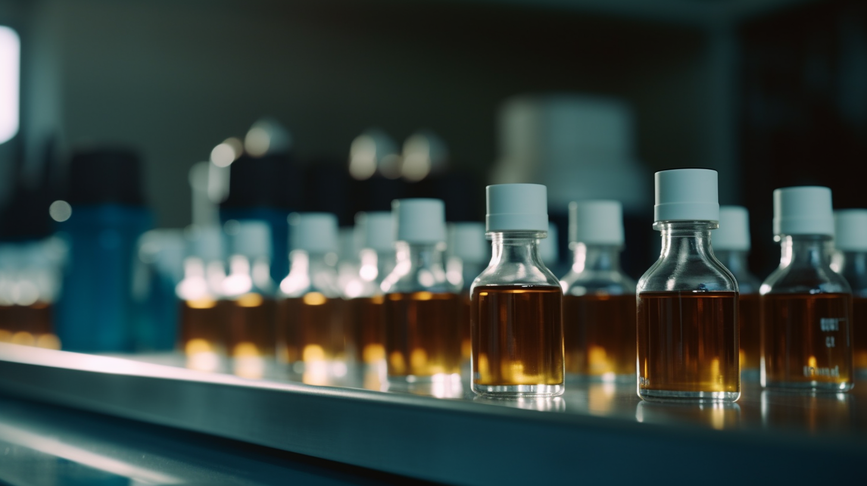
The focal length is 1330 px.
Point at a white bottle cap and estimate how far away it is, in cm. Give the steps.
Location: (686, 195)
Edges: (655, 195), (716, 195)
Apparent size = 716 - 655 = 61 px
Real size ≈ 2.2 cm
Depth = focal length * real size / apparent size = 1330 * 2.2 / 61 = 48.0 cm
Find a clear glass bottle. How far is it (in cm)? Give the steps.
Location: (686, 298)
Edges: (685, 170), (688, 399)
Apparent size = sqrt((688 - 685)^2 + (399 - 170)^2) = 229 px
Real size ≈ 8.2 cm
Depth = focal length * real size / apparent size = 1330 * 8.2 / 229 = 47.6 cm
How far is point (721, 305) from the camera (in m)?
0.472
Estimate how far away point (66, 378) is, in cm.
69.7
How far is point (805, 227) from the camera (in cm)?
52.1
